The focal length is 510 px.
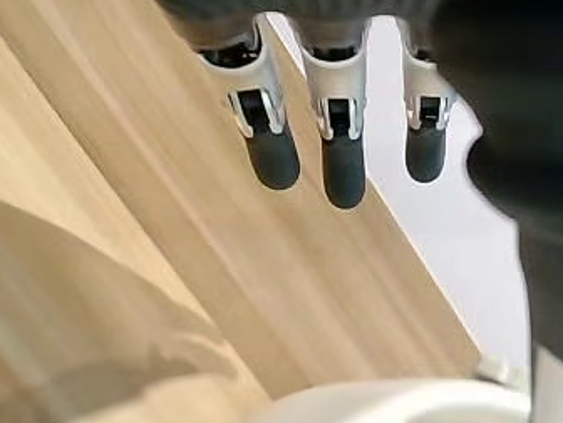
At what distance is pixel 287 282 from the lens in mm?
137

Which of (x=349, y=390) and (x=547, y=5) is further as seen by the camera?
(x=349, y=390)

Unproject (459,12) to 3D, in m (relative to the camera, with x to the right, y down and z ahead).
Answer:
(0.018, -0.020, 0.050)

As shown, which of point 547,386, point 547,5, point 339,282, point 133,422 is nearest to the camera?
point 547,5

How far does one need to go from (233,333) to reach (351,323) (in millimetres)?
32

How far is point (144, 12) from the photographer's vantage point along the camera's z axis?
136 mm

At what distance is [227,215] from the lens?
136mm

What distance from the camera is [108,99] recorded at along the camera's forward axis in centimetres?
13.5

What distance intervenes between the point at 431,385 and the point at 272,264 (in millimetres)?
53

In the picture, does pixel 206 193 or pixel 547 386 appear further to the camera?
pixel 206 193

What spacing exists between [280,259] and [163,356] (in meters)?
0.037

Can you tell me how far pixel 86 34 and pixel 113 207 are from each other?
40 millimetres

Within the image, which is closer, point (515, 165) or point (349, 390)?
point (515, 165)

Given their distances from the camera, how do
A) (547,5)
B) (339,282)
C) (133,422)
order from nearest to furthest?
(547,5)
(133,422)
(339,282)

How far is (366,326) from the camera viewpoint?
0.457 feet

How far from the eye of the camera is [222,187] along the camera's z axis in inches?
5.36

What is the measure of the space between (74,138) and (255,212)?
0.044 metres

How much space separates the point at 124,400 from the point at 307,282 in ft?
0.170

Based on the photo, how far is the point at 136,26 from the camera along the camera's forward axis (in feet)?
0.446

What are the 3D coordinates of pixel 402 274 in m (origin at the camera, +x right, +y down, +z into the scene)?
(0.035, 0.018, 0.142)

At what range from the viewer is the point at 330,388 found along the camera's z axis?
0.135 meters

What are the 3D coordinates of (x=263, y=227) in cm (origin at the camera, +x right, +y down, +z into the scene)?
(-0.4, 0.4, 13.7)

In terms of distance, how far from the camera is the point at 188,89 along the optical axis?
5.36 inches
